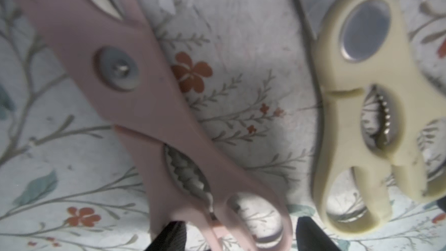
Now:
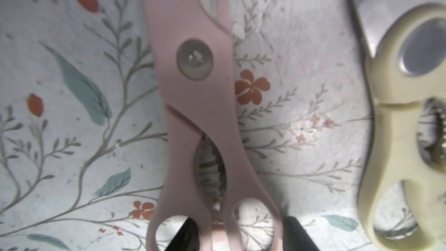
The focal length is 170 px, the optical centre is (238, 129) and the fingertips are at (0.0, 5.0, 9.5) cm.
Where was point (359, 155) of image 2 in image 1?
[311, 145]
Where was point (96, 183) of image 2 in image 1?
[13, 190]
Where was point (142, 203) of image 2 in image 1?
[79, 208]
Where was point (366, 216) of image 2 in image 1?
[320, 203]
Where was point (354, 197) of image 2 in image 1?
[309, 186]
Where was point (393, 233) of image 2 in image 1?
[347, 216]
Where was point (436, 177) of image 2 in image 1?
[379, 163]
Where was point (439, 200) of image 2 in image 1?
[382, 184]
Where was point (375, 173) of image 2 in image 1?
[326, 161]
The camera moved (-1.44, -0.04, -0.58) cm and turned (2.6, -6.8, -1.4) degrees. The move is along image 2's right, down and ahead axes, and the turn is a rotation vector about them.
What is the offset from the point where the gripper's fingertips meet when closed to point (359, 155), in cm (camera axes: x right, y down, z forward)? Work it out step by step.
In image 1: (311, 145)
Lens distortion: small
Corrected for the turn = (311, 145) rotated by (-2.6, 6.8, 1.4) degrees = (336, 156)
Disparity in x = 336 − 359 = -23 px
Pixels from centre = 336 − 238 = 98 px
Depth = (focal length × move right − pixels from centre × move ahead) / disparity = (170 × (-1.44) − 98 × (-0.58)) / (-23) = (-244.8 − (-56.84)) / (-23) = -187.96 / (-23) = 8.2 cm
Right of the camera = (x − centre x) × depth / focal length = (359 − 238) × 8.2 / 170 = 5.8 cm
Down from the camera = (y − centre y) × depth / focal length = (155 − 129) × 8.2 / 170 = 1.3 cm
Offset = (right, down, depth) − fingertips = (5.8, 1.3, 8.2) − (0.0, 5.0, 9.5) = (5.8, -3.7, -1.3) cm
Between the fingers? no
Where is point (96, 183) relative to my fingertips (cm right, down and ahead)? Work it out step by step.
In image 1: (13, 190)
Lens distortion: small
Corrected for the turn = (13, 190) rotated by (-2.6, 6.8, 1.4) degrees = (57, 185)
Disparity in x = 57 − 96 = -39 px
Pixels from centre = 57 − 238 = -181 px
Depth = (focal length × move right − pixels from centre × move ahead) / disparity = (170 × (-1.44) − (-181) × (-0.58)) / (-39) = (-244.8 − 104.98) / (-39) = -349.78 / (-39) = 9.0 cm
Right of the camera = (x − centre x) × depth / focal length = (96 − 238) × 9.0 / 170 = -7.5 cm
Down from the camera = (y − centre y) × depth / focal length = (183 − 129) × 9.0 / 170 = 2.9 cm
Offset = (right, down, depth) − fingertips = (-7.5, 2.9, 9.0) − (0.0, 5.0, 9.5) = (-7.5, -2.1, -0.5) cm
Between the fingers? no
